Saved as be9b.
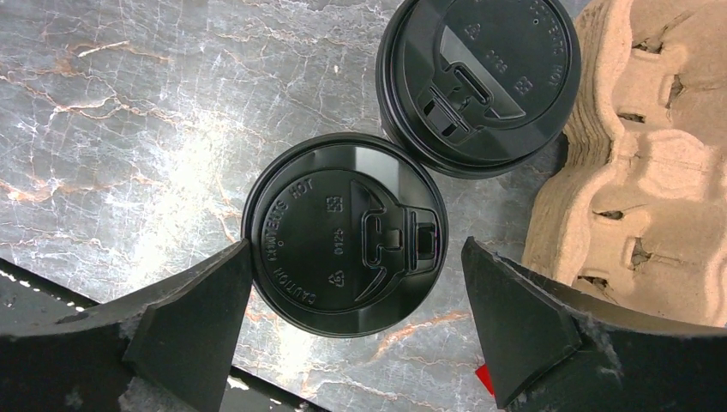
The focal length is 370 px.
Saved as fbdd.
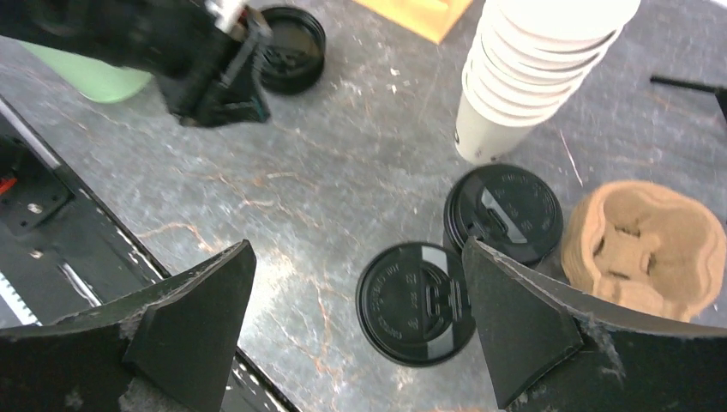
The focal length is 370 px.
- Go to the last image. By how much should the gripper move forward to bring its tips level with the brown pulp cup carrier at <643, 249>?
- Something like 10 centimeters.
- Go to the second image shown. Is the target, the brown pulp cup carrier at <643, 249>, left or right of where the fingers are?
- Confirmed: right.
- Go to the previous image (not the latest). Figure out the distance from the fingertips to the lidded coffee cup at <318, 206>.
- Around 2 centimeters to the lidded coffee cup at <318, 206>.
